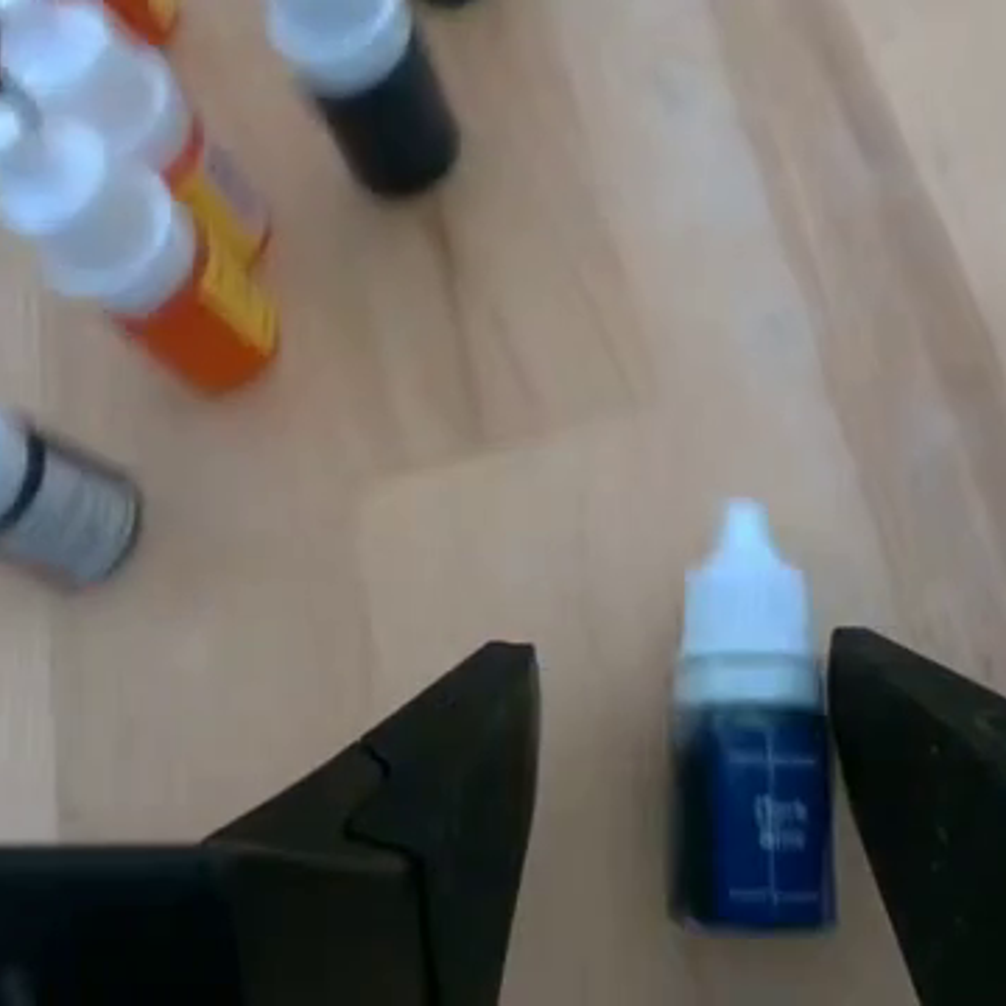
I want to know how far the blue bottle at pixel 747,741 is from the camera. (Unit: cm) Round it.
10 cm

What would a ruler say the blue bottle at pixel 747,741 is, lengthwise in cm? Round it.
5 cm

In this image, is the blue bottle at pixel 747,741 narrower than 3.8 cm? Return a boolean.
true

